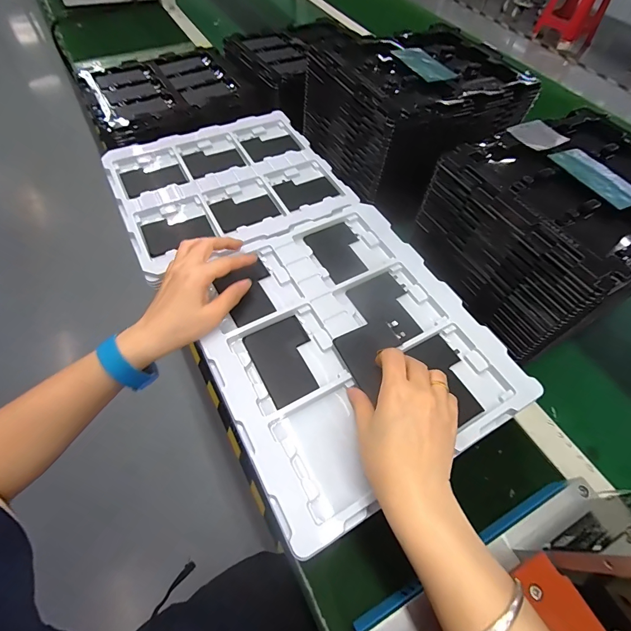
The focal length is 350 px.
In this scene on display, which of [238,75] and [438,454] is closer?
[438,454]

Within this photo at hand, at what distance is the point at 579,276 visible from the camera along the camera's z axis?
309 millimetres

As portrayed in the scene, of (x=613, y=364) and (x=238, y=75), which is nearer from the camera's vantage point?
(x=613, y=364)

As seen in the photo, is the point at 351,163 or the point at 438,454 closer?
the point at 438,454

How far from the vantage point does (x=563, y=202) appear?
359 mm

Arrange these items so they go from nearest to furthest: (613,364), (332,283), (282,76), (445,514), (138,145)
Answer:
(445,514) < (332,283) < (613,364) < (138,145) < (282,76)

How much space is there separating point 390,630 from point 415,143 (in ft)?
1.73

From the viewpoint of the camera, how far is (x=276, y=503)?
11.29 inches

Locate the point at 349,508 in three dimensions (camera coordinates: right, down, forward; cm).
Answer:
(2.8, 15.9, 28.7)

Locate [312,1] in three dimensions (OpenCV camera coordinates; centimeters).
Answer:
(-1.1, -107.5, 118.7)

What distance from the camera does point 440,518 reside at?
22.4cm

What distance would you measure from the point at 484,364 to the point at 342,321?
0.15m

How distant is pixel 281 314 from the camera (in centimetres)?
38.5

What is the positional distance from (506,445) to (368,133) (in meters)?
0.43

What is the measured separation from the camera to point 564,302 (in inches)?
13.08

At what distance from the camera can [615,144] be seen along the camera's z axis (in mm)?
422

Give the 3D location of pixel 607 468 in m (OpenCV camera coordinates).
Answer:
(0.335, 0.176, 0.399)

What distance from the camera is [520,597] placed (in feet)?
0.66

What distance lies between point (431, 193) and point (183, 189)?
1.172ft

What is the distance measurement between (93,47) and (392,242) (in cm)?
108.8

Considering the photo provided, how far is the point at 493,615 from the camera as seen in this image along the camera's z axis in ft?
0.62

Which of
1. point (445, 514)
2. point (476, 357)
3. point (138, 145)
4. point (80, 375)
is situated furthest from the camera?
point (138, 145)

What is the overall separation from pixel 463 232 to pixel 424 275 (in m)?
0.07
